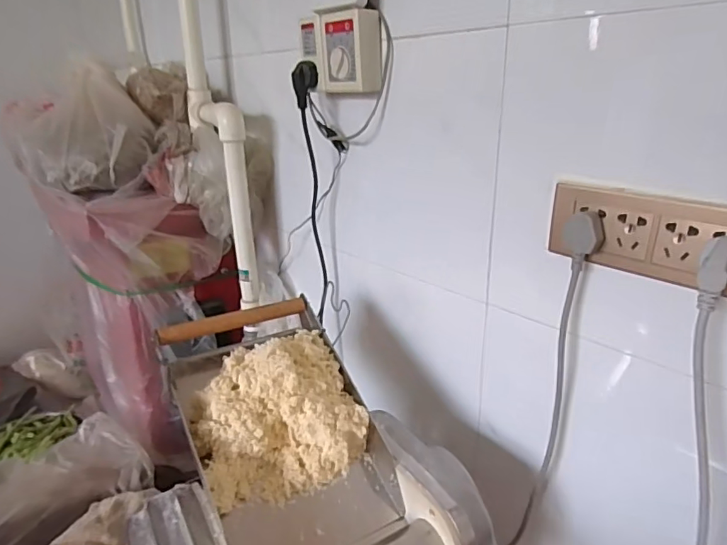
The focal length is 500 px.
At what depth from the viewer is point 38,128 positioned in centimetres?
78.8

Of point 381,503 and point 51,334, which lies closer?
point 381,503

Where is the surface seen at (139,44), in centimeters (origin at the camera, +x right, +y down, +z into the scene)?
(-53.9, -55.0, 123.1)

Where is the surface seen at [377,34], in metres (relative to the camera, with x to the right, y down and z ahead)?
(0.019, -0.294, 0.616)

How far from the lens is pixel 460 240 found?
60.4 centimetres

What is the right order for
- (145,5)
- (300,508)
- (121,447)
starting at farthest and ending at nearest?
1. (145,5)
2. (121,447)
3. (300,508)

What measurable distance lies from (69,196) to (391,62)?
0.557m

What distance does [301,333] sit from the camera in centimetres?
62.8

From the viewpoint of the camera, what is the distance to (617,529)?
24.97 inches

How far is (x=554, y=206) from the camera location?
1.592 ft

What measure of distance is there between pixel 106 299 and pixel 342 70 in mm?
633

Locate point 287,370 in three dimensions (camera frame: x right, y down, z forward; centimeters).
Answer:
(-8.2, 10.7, 54.4)

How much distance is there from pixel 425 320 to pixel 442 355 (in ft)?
0.177

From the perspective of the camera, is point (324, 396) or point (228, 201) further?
point (228, 201)

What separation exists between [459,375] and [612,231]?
0.961ft

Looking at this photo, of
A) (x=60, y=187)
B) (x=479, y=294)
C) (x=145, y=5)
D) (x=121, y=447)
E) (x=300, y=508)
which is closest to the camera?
(x=300, y=508)

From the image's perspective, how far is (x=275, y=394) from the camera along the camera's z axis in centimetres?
54.3

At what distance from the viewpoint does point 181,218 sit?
0.848 m

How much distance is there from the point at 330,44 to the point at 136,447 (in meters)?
0.740

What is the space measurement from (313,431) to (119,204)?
1.718 feet

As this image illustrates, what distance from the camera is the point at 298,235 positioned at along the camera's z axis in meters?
0.877

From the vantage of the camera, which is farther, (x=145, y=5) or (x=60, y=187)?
(x=145, y=5)

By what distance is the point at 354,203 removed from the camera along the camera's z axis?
743mm
